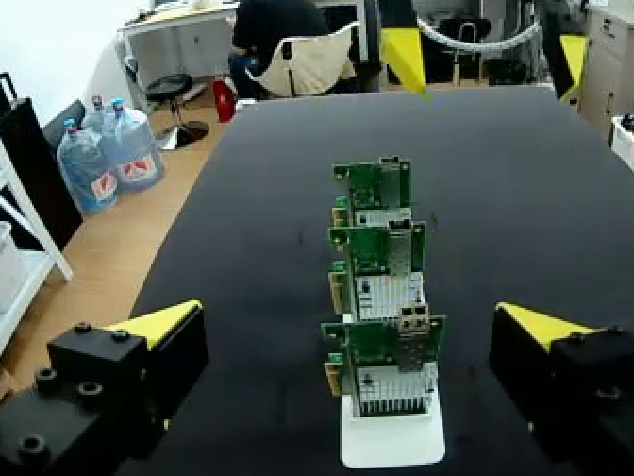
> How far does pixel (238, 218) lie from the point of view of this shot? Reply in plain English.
Estimated at 1.7 ft.
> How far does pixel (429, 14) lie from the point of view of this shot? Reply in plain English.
Estimated at 8.0 ft.
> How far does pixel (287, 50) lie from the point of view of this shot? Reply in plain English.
Estimated at 5.3 ft.
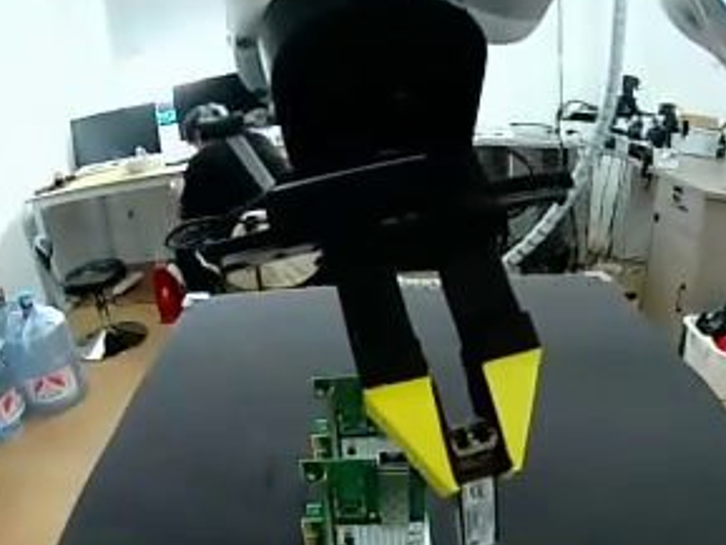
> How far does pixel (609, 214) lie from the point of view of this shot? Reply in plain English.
Estimated at 8.9 ft.
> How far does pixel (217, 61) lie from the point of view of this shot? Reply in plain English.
Estimated at 9.6 ft.
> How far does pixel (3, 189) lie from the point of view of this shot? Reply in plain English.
Estimated at 7.5 ft.
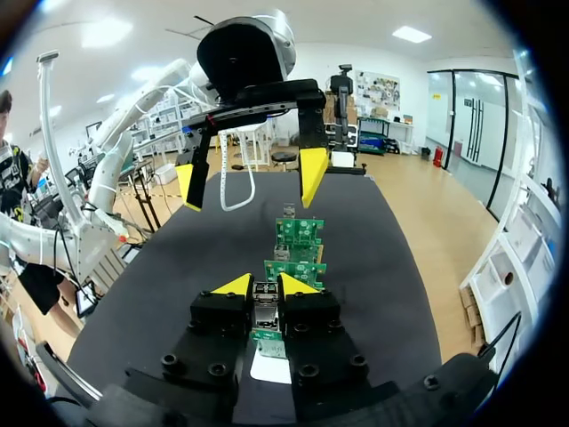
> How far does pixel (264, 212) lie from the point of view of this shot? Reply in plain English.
Estimated at 1.8 ft.
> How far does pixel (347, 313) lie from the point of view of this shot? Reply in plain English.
Estimated at 0.9 ft.
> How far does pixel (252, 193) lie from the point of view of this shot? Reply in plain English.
Estimated at 1.9 ft.
